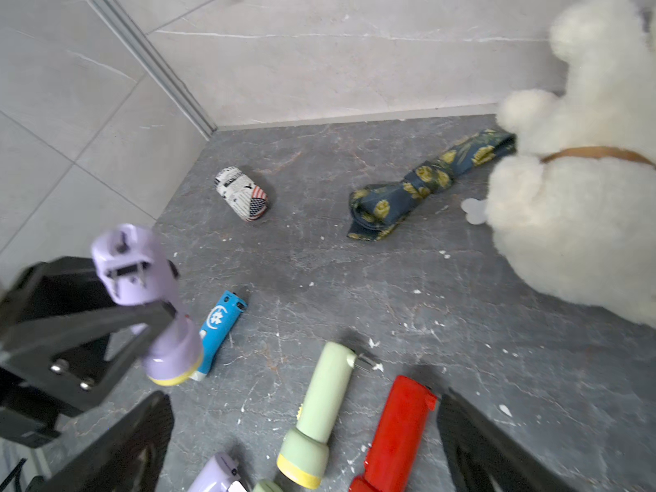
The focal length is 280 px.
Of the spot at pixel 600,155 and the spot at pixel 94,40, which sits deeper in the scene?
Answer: the spot at pixel 94,40
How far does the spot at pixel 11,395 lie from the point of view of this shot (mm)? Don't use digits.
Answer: one hundred thirty-three millimetres
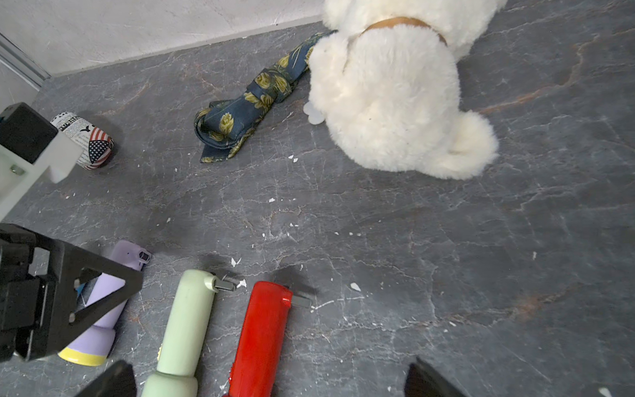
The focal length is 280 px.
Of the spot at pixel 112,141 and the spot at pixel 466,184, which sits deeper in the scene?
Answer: the spot at pixel 112,141
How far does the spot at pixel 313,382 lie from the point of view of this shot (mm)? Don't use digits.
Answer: two hundred twenty-six millimetres
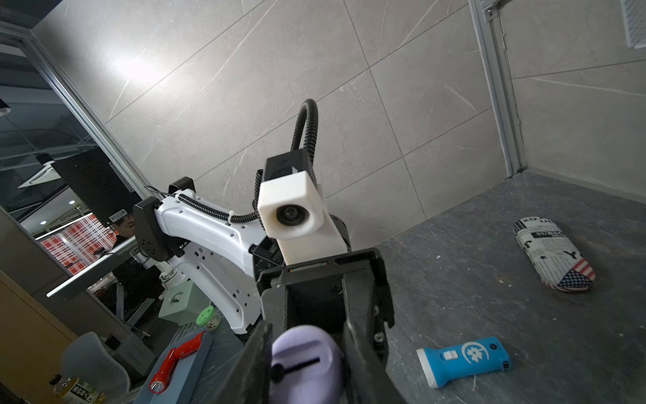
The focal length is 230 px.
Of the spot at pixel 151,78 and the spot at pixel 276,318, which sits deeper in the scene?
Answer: the spot at pixel 151,78
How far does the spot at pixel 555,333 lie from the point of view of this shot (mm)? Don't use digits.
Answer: three hundred twenty-one millimetres
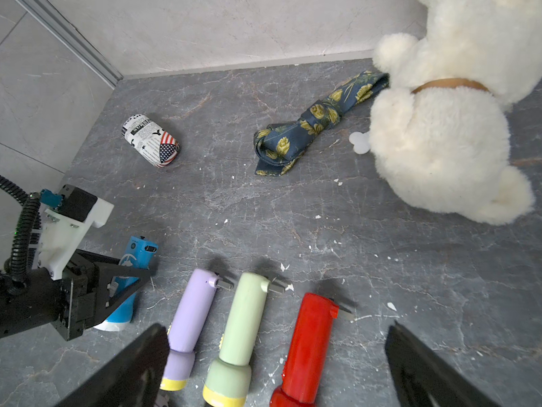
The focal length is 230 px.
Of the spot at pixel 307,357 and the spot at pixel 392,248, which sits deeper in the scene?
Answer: the spot at pixel 392,248
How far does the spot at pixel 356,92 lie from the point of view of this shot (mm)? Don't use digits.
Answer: two hundred ninety-four millimetres
